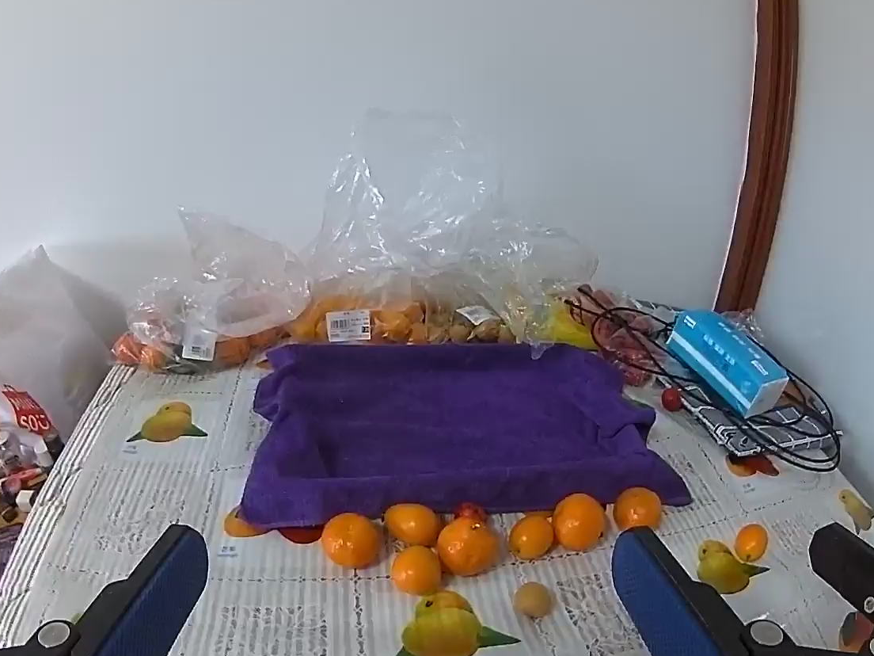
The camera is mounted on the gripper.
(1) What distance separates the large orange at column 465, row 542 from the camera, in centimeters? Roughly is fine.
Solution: 32 centimeters.
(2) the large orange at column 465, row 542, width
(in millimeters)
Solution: 45 millimeters.
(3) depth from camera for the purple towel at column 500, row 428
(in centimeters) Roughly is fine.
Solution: 48 centimeters.
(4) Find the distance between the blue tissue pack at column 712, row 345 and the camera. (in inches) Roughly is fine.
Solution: 20 inches.
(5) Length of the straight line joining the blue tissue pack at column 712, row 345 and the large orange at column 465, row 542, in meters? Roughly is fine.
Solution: 0.42 meters.
